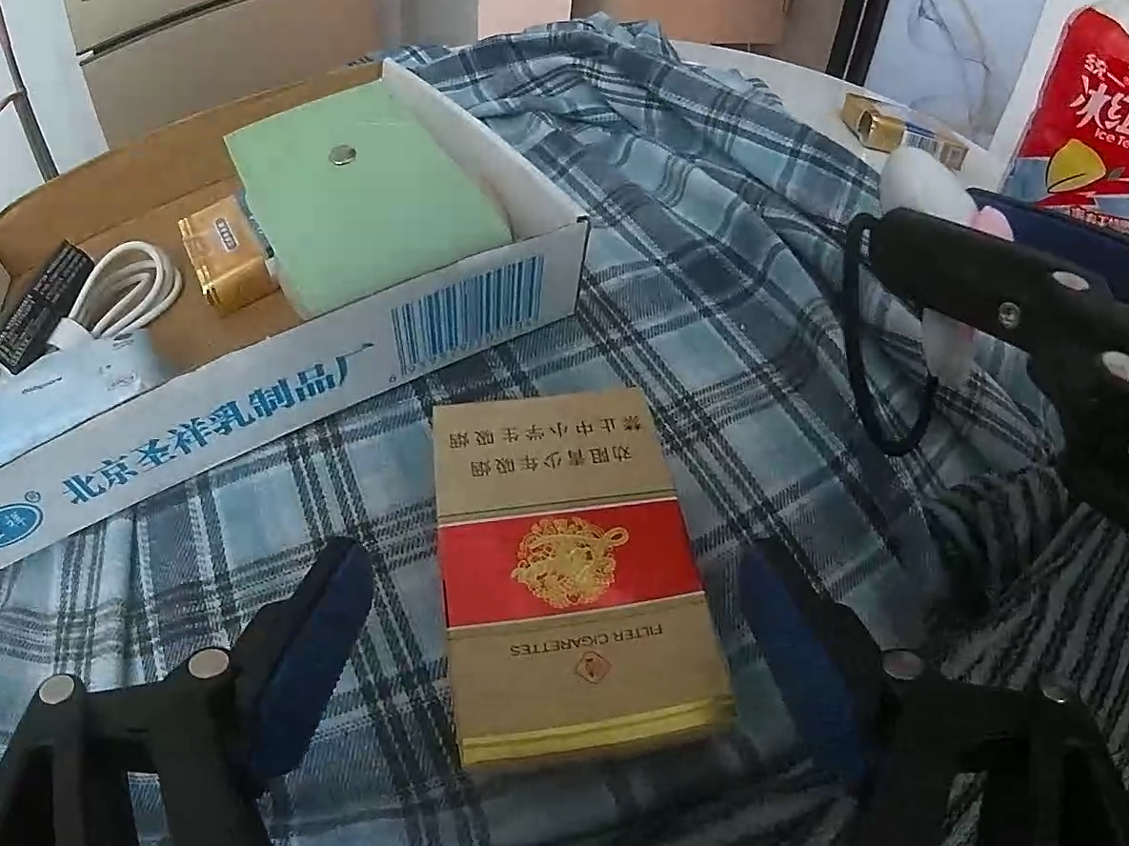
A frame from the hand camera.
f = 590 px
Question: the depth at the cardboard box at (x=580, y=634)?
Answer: 11.0 cm

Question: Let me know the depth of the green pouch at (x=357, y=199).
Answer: 17.2 cm

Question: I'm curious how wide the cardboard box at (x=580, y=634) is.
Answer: 5.3 cm

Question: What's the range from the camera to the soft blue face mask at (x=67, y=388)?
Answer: 12.5 cm

